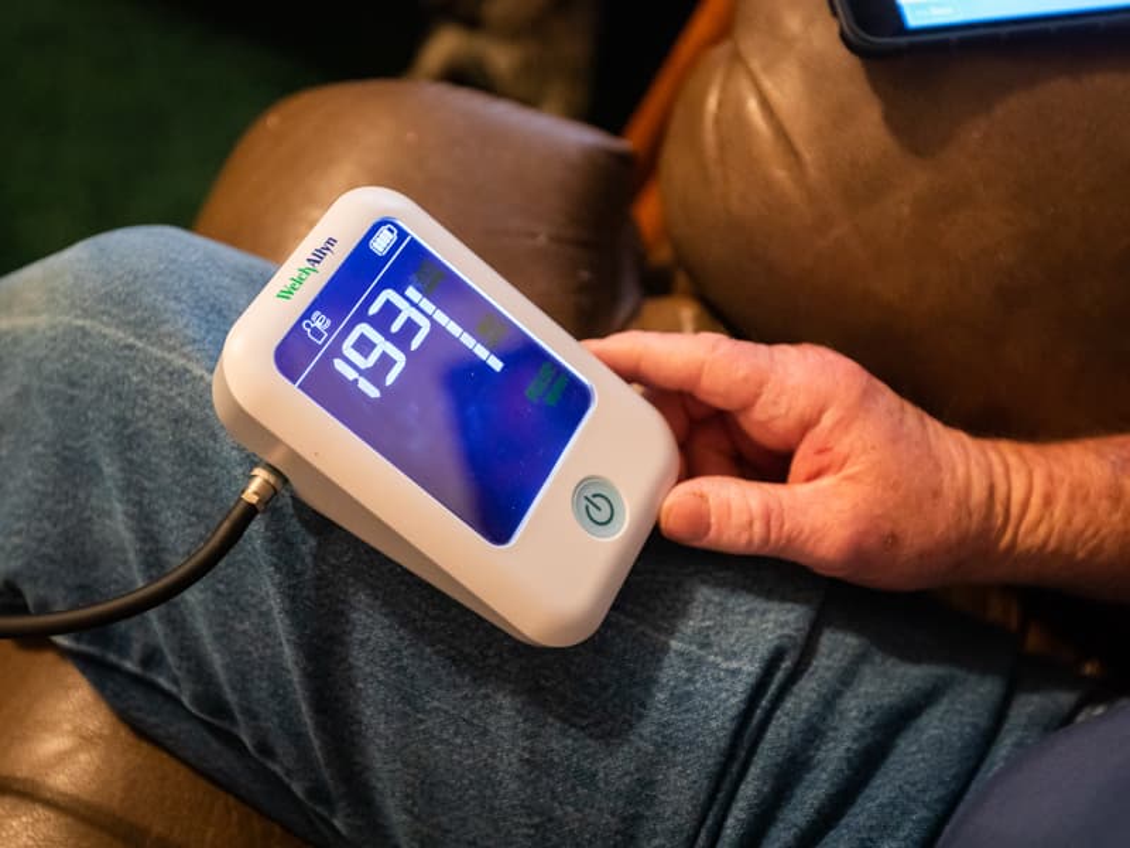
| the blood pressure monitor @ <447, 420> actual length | 5.5 inches |
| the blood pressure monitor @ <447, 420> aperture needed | 3.5 inches |
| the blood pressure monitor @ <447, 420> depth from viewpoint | 19.2 inches |
